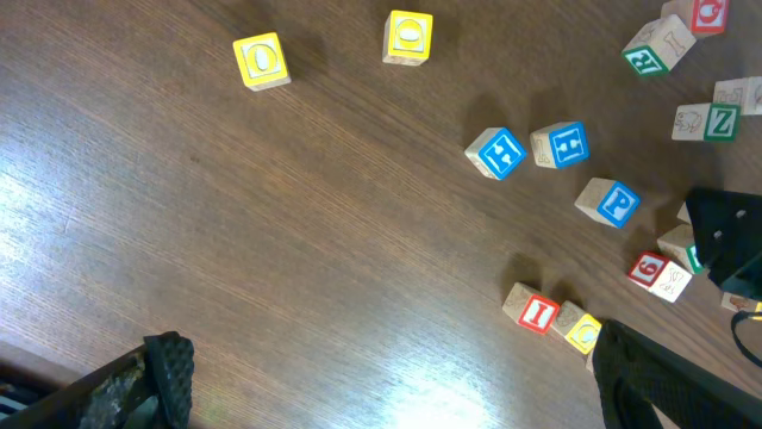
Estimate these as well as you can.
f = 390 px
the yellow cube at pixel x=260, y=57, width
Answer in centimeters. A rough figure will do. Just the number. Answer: 3
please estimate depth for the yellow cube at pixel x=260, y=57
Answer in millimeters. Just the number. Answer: 262
